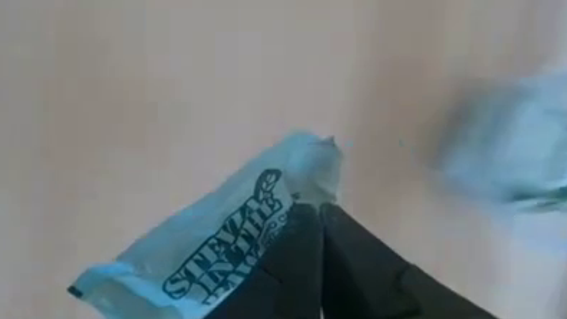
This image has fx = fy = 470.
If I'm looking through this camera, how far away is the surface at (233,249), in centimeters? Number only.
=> 10.7
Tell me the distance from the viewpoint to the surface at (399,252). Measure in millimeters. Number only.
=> 271
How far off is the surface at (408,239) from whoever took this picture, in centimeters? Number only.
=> 27.2
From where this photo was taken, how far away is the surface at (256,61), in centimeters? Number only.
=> 20.7
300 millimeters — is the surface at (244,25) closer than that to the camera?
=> Yes.
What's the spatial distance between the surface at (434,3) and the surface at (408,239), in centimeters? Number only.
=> 13.0
